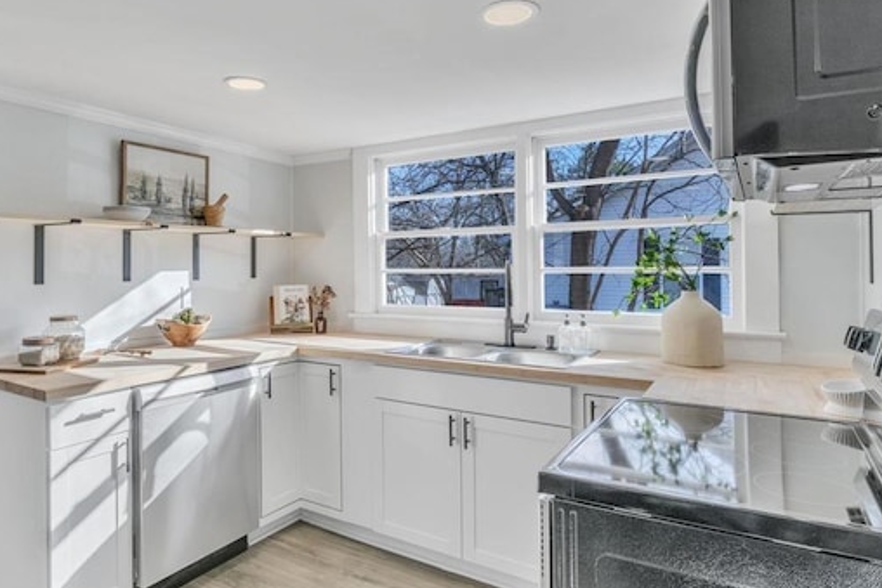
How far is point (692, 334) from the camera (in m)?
2.25
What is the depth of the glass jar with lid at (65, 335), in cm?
238.9
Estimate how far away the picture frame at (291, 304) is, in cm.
357.0
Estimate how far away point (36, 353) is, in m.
2.25
